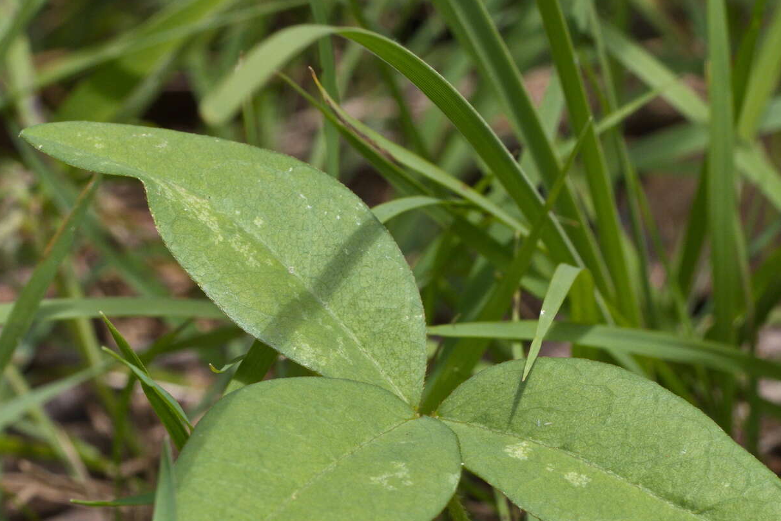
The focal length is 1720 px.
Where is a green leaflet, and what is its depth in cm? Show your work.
Position in the image: (269, 248)
Edges: (39, 126), (423, 355)
Size in the image = √((423 - 39)² + (355 - 126)²) = 447 px
True size ≈ 6.5 cm
Depth = focal length × true size / size in the image = 1720 × 6.5 / 447 = 25.0 cm
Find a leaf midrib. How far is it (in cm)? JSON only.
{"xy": [625, 482], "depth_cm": 23.4}
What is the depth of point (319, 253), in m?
0.250
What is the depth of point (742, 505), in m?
0.229
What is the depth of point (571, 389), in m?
0.243
